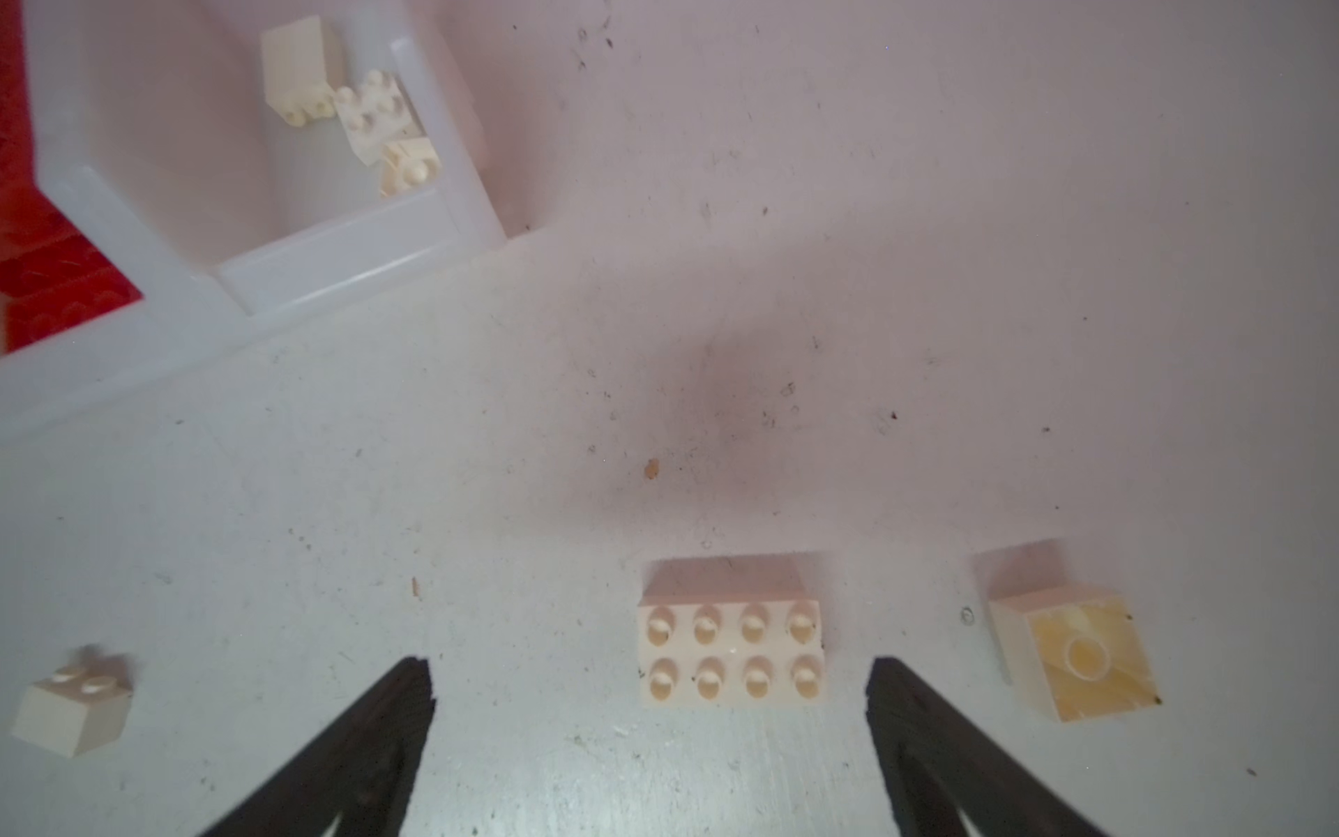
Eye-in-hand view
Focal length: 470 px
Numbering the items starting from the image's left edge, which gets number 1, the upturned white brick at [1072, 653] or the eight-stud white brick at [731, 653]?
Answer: the eight-stud white brick
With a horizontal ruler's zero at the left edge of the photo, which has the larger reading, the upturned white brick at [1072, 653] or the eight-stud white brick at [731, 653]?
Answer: the upturned white brick
